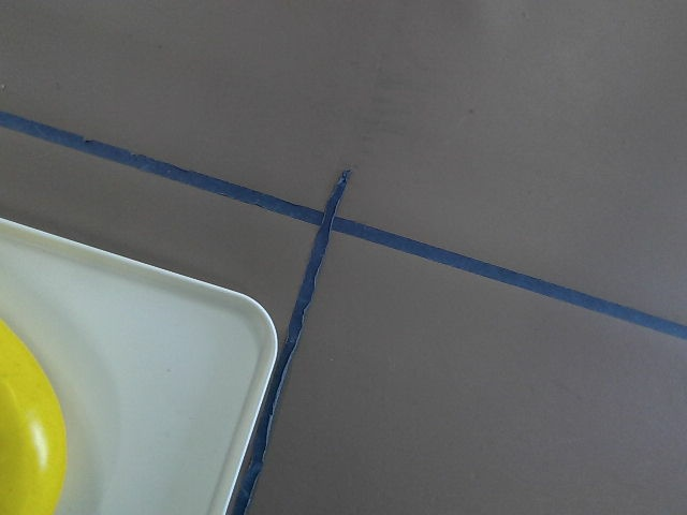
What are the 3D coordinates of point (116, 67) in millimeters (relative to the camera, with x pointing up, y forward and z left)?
(131, 336, 154)

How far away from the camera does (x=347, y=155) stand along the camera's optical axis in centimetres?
34.9

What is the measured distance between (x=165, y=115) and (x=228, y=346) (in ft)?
0.53

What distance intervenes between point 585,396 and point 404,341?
13.6 cm

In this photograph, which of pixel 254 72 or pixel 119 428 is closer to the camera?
pixel 119 428

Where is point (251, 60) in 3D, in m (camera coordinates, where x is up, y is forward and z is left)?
(0.140, 0.349, 0.065)

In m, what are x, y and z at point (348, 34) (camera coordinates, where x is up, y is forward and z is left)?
(0.163, 0.361, -0.003)

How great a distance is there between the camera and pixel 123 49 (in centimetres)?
33.9

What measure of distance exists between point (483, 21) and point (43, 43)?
31.2cm

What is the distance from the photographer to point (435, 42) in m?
0.37

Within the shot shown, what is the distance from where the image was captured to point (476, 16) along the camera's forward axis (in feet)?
1.24

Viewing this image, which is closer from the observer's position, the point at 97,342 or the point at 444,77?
the point at 97,342

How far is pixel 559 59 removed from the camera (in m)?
0.38

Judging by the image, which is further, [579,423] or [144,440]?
[579,423]

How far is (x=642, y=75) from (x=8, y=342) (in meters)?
0.48

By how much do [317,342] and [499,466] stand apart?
14.9 centimetres

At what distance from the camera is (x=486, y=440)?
33.7 centimetres

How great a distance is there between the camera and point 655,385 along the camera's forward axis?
35.8cm

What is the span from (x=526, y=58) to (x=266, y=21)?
0.640 ft

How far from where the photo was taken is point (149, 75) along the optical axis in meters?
0.34

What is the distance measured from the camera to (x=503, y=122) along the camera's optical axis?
1.207 feet
